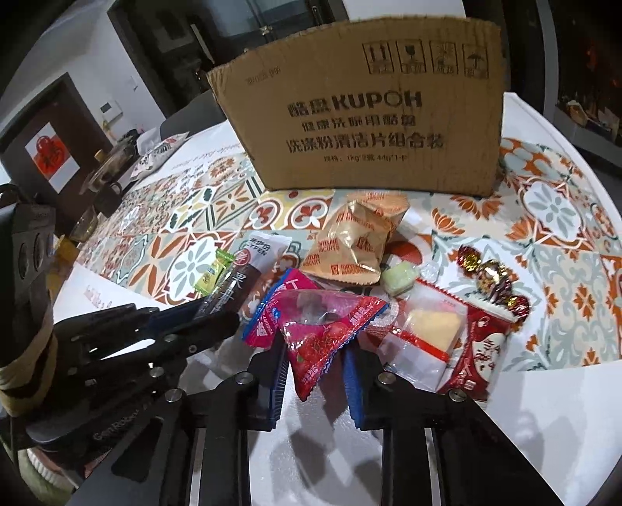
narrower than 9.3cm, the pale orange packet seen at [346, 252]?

Yes

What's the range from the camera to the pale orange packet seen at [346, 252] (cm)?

13.9

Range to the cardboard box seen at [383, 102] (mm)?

132

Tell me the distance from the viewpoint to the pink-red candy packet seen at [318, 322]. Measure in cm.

10.3

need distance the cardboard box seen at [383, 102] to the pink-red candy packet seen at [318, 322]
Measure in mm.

148

